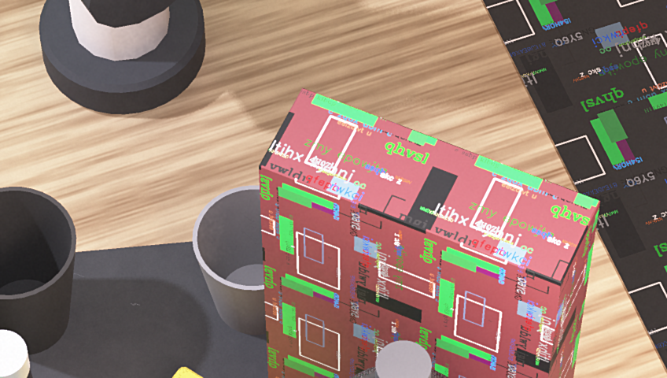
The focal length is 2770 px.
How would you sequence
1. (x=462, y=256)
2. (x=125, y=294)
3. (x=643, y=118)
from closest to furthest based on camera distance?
(x=462, y=256)
(x=125, y=294)
(x=643, y=118)

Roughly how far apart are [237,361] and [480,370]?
0.815 ft

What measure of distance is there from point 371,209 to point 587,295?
36.1 cm

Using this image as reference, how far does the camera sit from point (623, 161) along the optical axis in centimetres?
265.8

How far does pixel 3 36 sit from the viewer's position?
1.974 meters

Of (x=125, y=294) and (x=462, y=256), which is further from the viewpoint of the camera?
(x=125, y=294)

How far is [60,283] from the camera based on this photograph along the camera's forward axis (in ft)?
5.780

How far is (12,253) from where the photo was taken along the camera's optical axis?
6.027 feet

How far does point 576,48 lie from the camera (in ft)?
8.951

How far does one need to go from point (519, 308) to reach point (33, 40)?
55.2 cm

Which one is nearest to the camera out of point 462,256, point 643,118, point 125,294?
point 462,256

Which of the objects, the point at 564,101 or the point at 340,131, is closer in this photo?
the point at 340,131

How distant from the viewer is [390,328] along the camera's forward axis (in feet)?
5.383

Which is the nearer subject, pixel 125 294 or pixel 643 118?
pixel 125 294

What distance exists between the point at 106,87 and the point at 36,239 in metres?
0.140

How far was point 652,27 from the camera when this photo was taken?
2.741m

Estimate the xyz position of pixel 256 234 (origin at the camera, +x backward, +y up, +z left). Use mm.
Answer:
(-1842, -30, 51)

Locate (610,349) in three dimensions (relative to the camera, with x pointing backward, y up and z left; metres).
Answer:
(-1.839, -0.106, -0.184)

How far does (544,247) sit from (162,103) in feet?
1.586

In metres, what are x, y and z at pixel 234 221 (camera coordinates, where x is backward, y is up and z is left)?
(-1.828, -0.022, 0.066)

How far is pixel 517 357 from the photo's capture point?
1.602 meters

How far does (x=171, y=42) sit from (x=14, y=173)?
0.142m

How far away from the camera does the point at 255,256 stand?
1.860m
